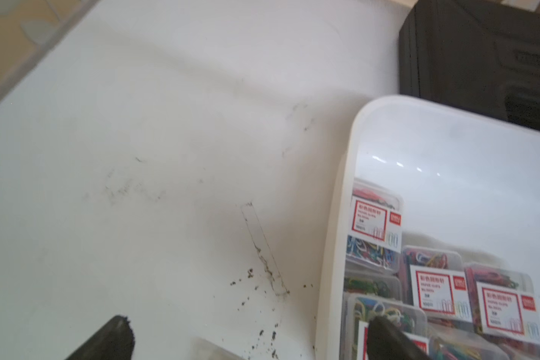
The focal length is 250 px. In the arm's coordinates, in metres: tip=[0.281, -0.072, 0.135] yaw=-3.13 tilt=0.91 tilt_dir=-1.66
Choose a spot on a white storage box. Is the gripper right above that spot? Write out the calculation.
White storage box: pixel (495, 184)
Spot straight below the gripper: (231, 320)
Offset right in the image ≈ 0.264 m
Offset up in the image ≈ 0.116 m
Image right, in the arm's axes = (cos(yaw), sin(yaw)) = (cos(-3.13), sin(-3.13)) = (-1.000, -0.012)
Image up, in the arm's axes = (-sin(yaw), cos(yaw)) = (0.012, -1.000)
Move = offset right × image right + offset up × image up = 0.264 × (-1.000, -0.012) + 0.116 × (0.012, -1.000) = (-0.263, -0.119) m
Target = tip + move = (0.281, -0.072) + (-0.263, -0.119) = (0.018, -0.191) m
Distance to move = √((-0.263)² + (-0.119)²) = 0.289 m
Lined up (within 0.02 m)? 0.289 ≥ 0.02, so no
